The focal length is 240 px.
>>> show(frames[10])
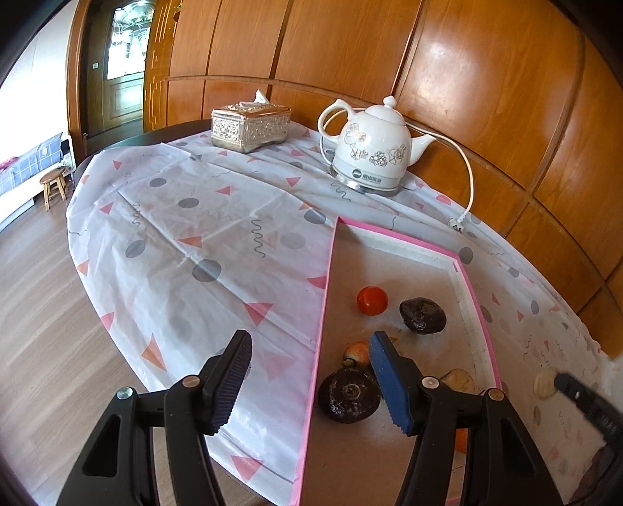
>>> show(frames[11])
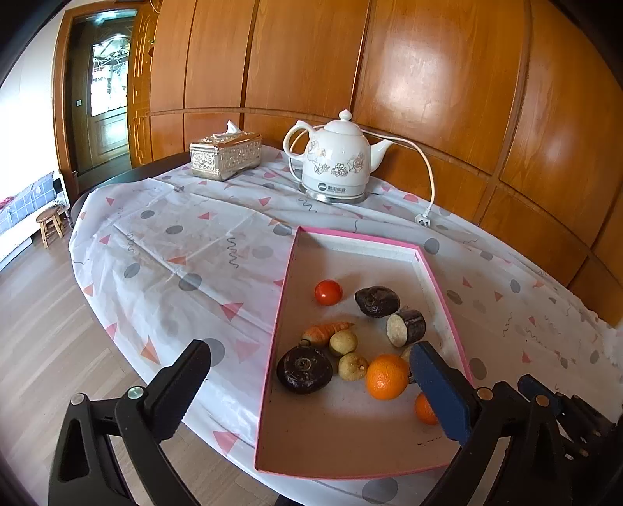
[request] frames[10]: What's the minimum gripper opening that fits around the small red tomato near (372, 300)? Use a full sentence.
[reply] Edge to edge, the small red tomato near (372, 300) spans 0.030 m.
